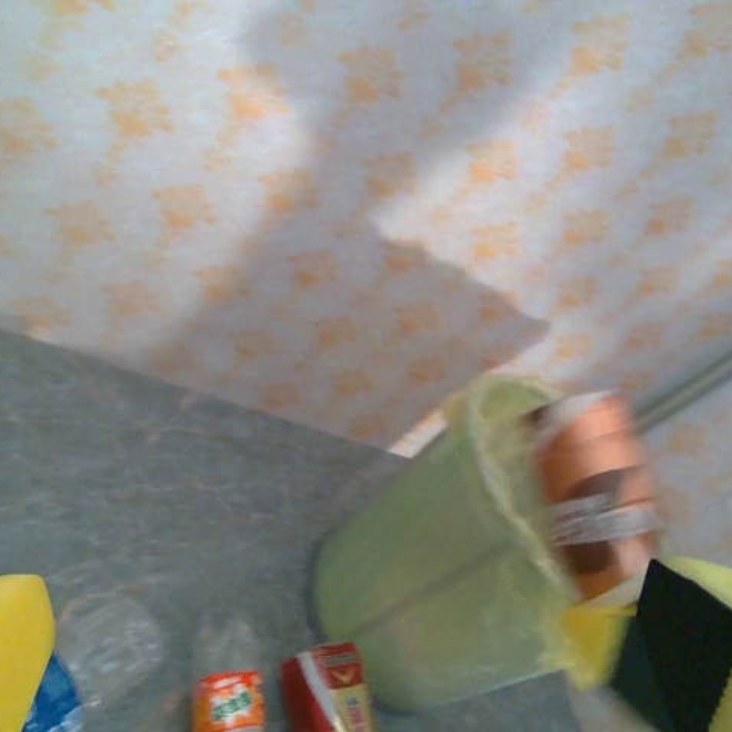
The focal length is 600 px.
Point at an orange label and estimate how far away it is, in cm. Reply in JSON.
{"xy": [229, 702], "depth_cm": 46.5}
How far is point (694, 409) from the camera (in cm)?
82.6
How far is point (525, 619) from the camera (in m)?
0.450
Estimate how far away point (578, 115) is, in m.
0.526
